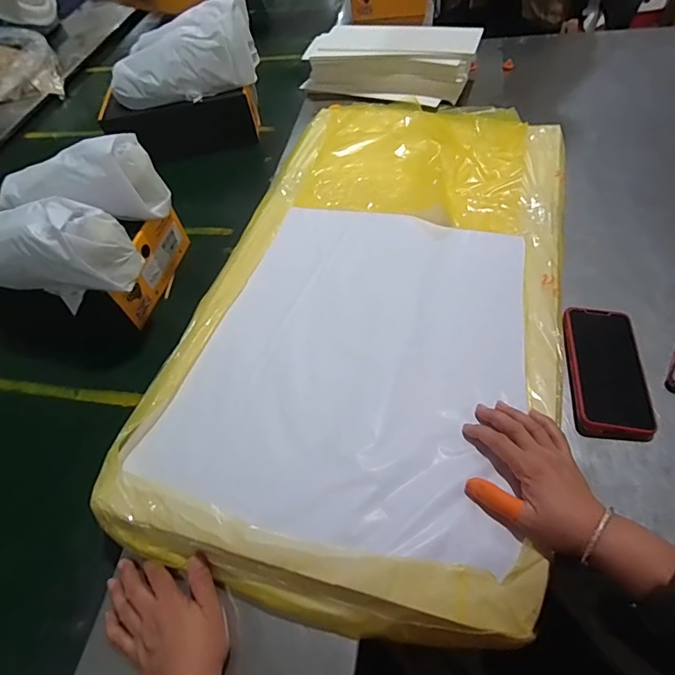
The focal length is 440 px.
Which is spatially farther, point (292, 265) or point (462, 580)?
point (292, 265)

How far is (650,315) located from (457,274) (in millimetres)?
269

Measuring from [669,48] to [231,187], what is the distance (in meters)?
1.025

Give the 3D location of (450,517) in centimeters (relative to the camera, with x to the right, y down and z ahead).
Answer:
(10.8, 17.2, 41.8)

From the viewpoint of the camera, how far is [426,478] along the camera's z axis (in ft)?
1.448

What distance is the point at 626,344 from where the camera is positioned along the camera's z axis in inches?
22.00

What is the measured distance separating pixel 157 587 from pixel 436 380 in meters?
0.361

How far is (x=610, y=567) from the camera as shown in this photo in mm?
363

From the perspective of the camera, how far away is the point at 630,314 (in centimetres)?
59.2

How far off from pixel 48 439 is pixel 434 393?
0.588 metres

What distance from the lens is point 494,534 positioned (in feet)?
1.333

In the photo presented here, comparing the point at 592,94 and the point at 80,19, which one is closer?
the point at 592,94

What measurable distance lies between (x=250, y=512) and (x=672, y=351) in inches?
21.61

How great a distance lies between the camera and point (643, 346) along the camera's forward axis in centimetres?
56.0

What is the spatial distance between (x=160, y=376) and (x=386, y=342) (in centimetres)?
28.3

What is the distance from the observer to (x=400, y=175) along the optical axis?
715mm

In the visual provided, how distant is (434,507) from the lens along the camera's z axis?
42.4 centimetres

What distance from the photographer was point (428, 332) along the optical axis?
0.543 meters

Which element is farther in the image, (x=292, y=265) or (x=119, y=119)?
(x=119, y=119)

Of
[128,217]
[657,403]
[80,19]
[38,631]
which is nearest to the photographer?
[38,631]

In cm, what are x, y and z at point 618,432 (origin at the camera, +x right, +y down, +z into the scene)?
(31.9, 10.8, 49.7)

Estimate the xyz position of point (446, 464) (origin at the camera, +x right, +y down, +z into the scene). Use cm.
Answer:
(11.2, 13.0, 45.0)

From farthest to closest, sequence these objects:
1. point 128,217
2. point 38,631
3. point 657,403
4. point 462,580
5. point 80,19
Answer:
1. point 80,19
2. point 128,217
3. point 657,403
4. point 38,631
5. point 462,580
